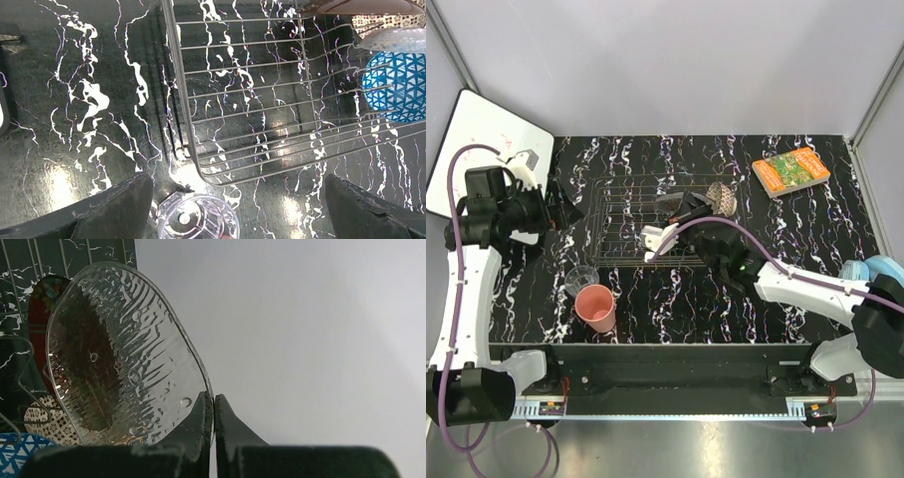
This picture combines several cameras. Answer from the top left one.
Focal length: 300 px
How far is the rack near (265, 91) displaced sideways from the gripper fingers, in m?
Right 0.031 m.

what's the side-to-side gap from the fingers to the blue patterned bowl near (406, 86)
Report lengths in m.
Right 0.258 m.

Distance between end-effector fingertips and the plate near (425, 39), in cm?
21.5 cm.

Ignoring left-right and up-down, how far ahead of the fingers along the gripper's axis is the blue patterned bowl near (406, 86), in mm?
287 mm.

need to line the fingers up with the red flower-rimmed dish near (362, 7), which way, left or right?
Right.

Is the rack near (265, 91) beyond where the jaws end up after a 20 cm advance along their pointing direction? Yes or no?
Yes.

